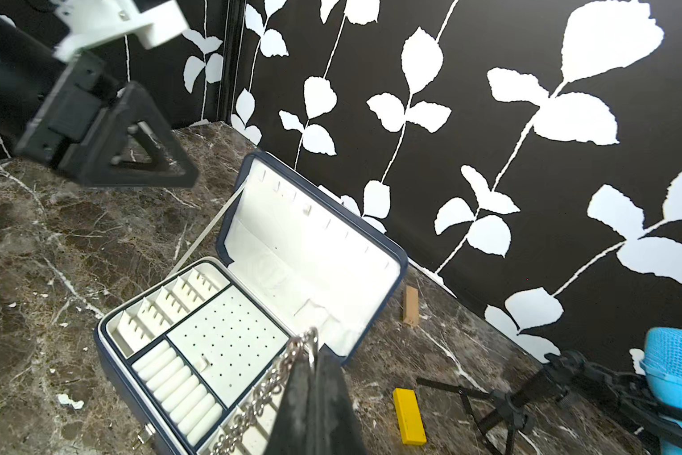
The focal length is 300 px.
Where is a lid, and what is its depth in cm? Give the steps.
Position in the image: (307, 256)
Edges: (230, 206), (379, 312)
Size in pixels = sqrt((379 - 230)**2 + (312 - 206)**2) = 183 px
Physical size ~ 24.4 cm
Distance from the camera = focal length * physical size / size in pixels = 300 * 24.4 / 183 = 40.0 cm
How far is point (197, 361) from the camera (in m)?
0.325
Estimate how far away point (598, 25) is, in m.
0.401
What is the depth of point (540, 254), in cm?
52.1
